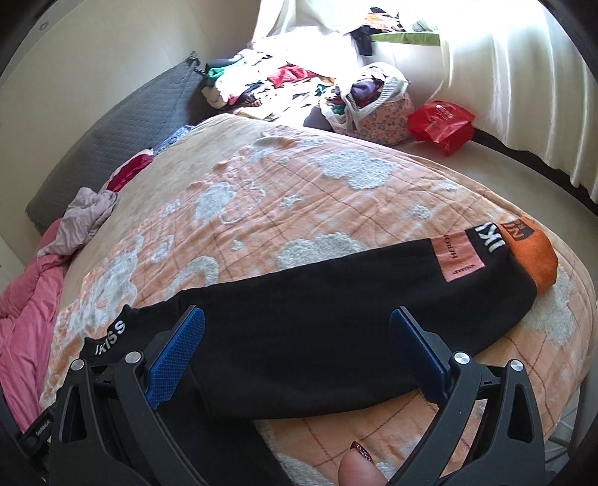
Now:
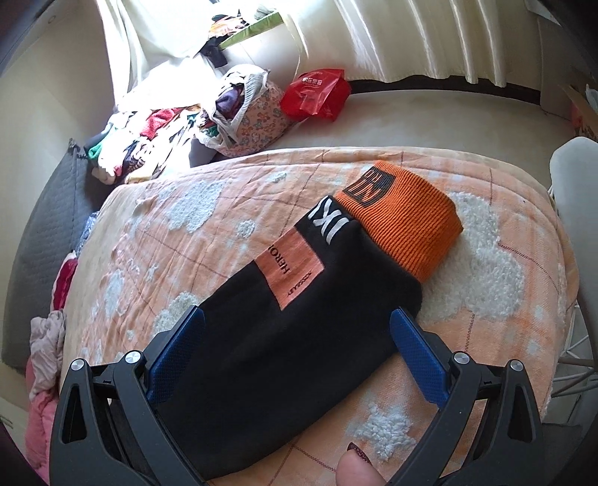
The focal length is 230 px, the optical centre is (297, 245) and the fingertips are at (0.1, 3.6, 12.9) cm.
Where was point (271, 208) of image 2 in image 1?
[445, 208]
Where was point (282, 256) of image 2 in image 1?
[452, 246]
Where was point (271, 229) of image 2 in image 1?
[443, 223]
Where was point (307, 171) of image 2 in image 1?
[472, 196]
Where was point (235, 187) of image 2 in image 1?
[408, 175]
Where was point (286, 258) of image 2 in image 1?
[455, 248]
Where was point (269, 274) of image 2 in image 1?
[439, 254]
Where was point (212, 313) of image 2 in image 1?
[387, 262]
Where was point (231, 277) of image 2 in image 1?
[406, 242]
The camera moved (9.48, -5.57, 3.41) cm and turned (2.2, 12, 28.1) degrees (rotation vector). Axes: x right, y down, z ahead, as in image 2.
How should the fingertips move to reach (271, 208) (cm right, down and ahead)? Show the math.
Match in image 1: (445, 208)
Lens distortion: too large to triangulate
Estimated depth ≈ 18.8 cm
Right of the camera = (x − centre x) × depth ÷ focal length = (271 − 297) × 18.8 ÷ 230 = -2.1 cm
Down from the camera = (y − centre y) × depth ÷ focal length = (208 − 245) × 18.8 ÷ 230 = -3.0 cm
Offset = (right, down, depth) − fingertips = (-2.1, -3.0, 18.8) − (0.1, 3.6, 12.9) = (-2.2, -6.6, 5.9) cm
If I closed now, would that point be between the fingertips? no
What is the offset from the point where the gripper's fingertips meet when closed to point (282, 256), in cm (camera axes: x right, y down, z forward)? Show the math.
Match in image 1: (452, 246)
Lens distortion: too large to triangulate
Estimated depth ≈ 15.4 cm
Right of the camera = (x − centre x) × depth ÷ focal length = (282 − 297) × 15.4 ÷ 230 = -1.0 cm
Down from the camera = (y − centre y) × depth ÷ focal length = (256 − 245) × 15.4 ÷ 230 = 0.7 cm
Offset = (right, down, depth) − fingertips = (-1.0, 0.7, 15.4) − (0.1, 3.6, 12.9) = (-1.1, -2.9, 2.5) cm
If I closed now, would that point be between the fingertips? no
